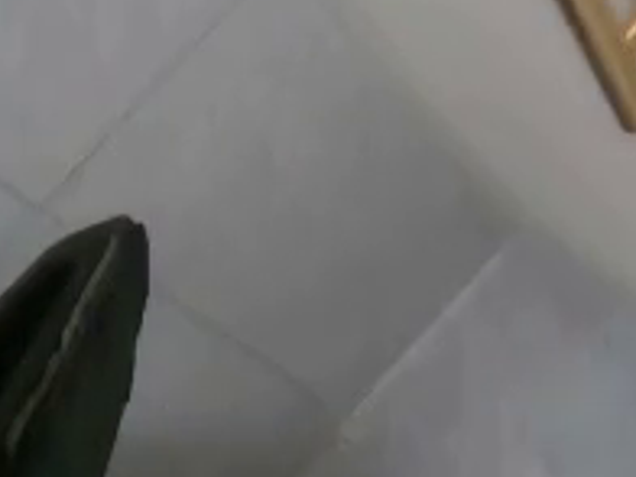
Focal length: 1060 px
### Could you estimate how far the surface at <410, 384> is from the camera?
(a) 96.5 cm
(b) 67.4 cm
a

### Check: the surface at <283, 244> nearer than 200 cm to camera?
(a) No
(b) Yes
b

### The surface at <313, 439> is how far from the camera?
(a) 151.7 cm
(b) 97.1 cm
b

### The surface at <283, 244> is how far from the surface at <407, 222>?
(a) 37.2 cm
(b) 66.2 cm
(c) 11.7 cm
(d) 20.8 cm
c

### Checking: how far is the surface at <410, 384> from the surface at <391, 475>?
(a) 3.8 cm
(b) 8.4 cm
b

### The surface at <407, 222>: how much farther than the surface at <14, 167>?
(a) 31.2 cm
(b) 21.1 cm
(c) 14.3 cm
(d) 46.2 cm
b

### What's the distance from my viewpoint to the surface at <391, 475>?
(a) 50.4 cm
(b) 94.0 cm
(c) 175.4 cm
b

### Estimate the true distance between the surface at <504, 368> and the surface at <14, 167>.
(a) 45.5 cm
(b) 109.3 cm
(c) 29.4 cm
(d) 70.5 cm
a

